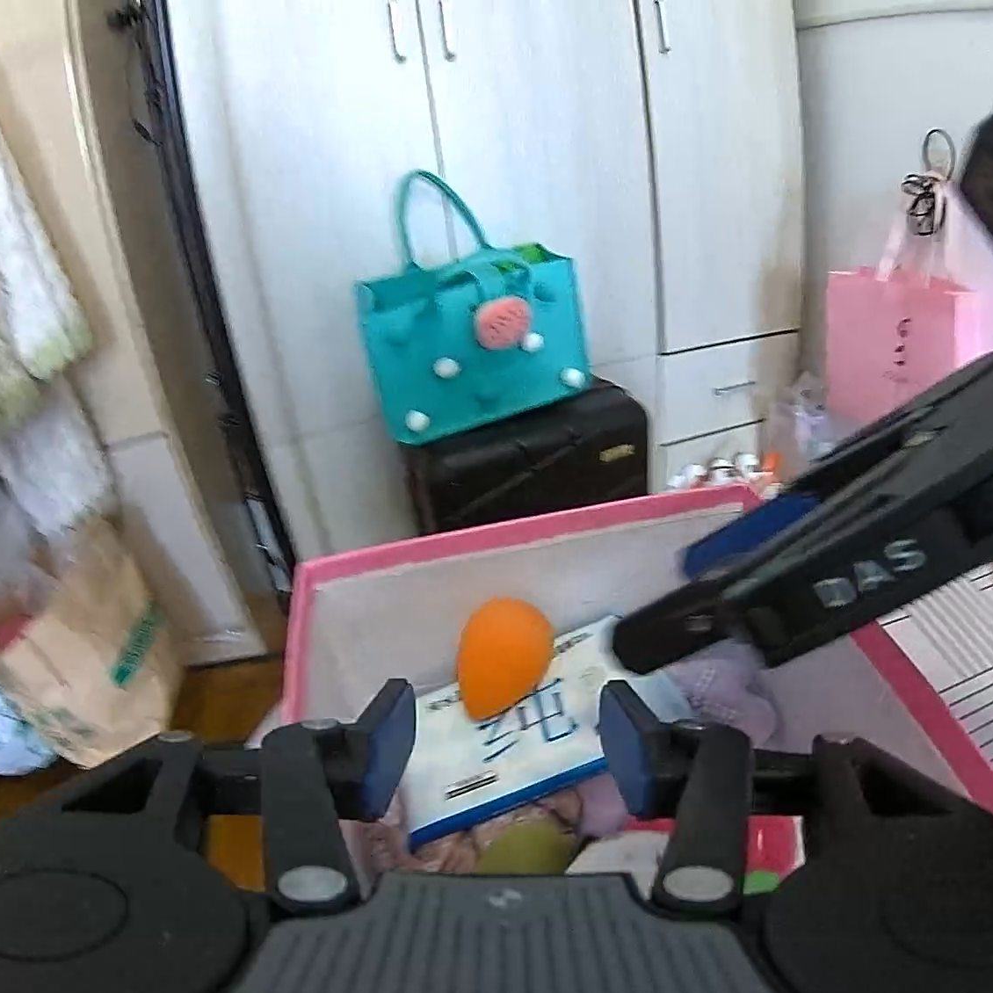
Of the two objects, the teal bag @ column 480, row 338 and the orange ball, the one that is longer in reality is the teal bag.
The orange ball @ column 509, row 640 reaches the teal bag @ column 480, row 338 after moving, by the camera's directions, 3 cm left, 30 cm up and 54 cm forward.
